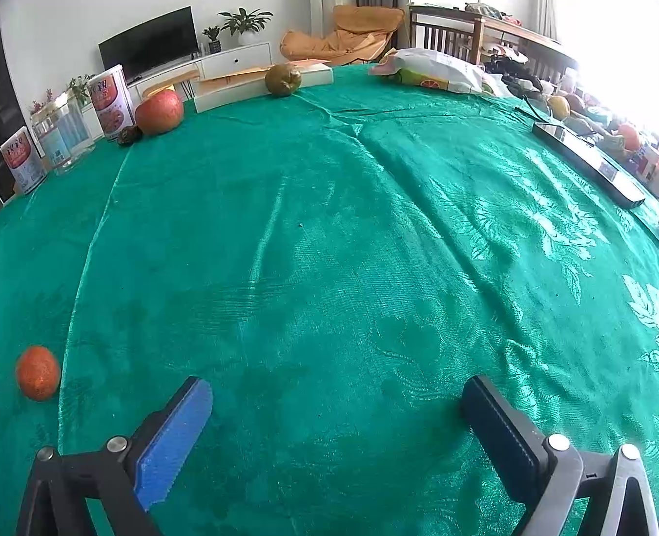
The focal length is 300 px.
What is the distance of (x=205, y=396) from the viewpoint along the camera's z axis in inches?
3.95

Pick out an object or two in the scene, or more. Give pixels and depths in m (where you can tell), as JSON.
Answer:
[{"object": "tablecloth", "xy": [331, 260], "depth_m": 0.156}, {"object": "small orange fruit", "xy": [38, 373]}]

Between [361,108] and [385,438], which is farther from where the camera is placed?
[361,108]

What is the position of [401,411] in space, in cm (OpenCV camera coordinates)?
(2.7, 5.4, 10.3)

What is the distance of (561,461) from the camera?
4.8cm

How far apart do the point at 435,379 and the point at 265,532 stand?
90mm

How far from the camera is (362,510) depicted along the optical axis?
0.08m

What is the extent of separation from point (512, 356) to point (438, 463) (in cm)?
5.8

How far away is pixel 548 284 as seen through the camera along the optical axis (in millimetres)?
136

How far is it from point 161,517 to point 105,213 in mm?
247

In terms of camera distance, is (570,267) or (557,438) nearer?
(557,438)

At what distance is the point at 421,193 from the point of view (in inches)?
7.49

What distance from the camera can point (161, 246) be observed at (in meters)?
0.17

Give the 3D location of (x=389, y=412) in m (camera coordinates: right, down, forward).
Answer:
(0.023, 0.054, 0.103)

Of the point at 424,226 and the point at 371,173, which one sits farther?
the point at 371,173

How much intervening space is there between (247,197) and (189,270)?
69 millimetres

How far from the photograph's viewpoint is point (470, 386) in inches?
3.81

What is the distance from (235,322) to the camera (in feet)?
0.44
